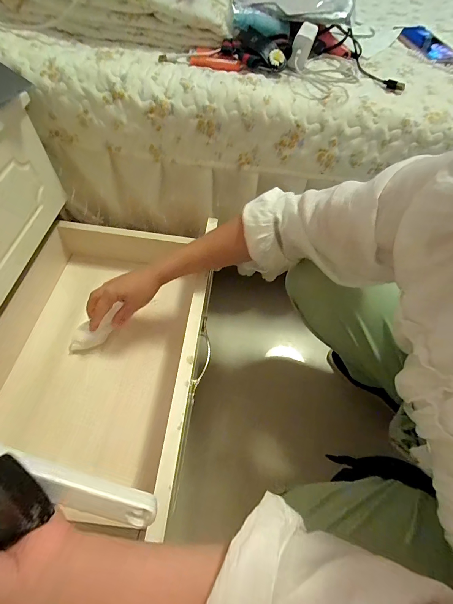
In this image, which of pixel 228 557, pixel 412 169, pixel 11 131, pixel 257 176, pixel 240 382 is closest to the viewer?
pixel 412 169

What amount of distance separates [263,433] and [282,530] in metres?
0.404

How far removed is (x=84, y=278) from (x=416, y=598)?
1.951ft

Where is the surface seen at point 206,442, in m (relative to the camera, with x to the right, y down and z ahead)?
(-0.040, 0.287, 0.638)

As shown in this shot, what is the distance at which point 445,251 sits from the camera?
19.2cm

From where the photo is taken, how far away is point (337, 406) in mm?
659

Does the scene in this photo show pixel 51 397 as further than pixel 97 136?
Yes

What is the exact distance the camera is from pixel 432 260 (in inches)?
7.97

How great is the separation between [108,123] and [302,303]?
0.401 meters

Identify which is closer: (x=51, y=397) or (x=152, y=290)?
(x=152, y=290)

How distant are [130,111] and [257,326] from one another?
1.683 ft

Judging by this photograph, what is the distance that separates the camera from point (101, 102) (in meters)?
0.391

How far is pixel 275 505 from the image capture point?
0.903 feet

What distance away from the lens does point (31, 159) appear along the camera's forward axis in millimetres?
394

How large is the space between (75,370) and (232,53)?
0.563 meters

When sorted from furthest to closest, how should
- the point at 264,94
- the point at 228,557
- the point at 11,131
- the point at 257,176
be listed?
the point at 257,176
the point at 264,94
the point at 11,131
the point at 228,557

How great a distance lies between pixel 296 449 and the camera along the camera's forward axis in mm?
636

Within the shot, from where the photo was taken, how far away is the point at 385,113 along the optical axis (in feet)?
1.373

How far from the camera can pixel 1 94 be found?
0.335 metres

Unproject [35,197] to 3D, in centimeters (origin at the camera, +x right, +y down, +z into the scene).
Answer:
(-29.1, -16.3, 42.8)

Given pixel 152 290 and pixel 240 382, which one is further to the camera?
pixel 240 382

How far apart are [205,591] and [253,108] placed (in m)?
0.531

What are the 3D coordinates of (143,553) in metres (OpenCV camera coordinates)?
(-0.069, 0.207, 0.267)
